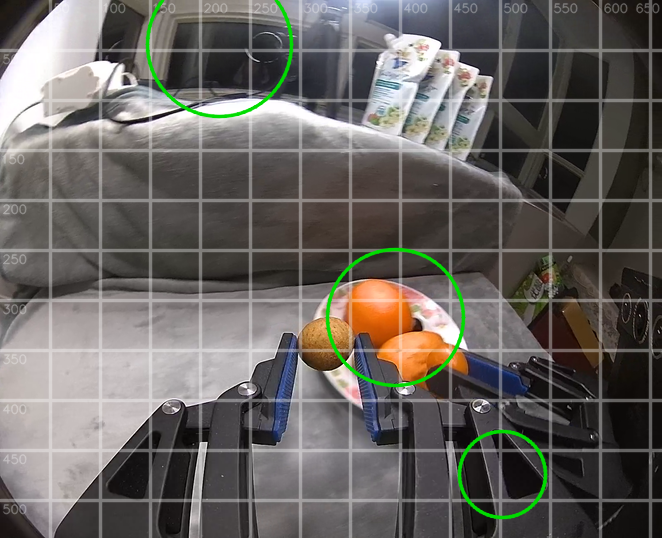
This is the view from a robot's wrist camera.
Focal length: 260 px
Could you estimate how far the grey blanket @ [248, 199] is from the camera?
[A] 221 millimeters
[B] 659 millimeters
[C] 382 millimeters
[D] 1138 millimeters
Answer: A
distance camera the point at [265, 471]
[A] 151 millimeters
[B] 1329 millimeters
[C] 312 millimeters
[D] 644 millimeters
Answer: A
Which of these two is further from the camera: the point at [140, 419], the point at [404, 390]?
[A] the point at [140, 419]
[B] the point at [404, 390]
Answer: A
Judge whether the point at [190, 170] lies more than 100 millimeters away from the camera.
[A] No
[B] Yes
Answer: B
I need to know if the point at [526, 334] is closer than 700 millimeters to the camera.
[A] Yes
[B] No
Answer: A
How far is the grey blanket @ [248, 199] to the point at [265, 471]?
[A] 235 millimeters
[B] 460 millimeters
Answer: A
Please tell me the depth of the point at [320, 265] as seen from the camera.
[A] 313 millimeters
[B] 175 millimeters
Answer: A
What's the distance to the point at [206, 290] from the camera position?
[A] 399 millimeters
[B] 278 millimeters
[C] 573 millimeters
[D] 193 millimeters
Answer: B
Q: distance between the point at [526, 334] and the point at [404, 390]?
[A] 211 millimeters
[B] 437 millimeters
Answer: B
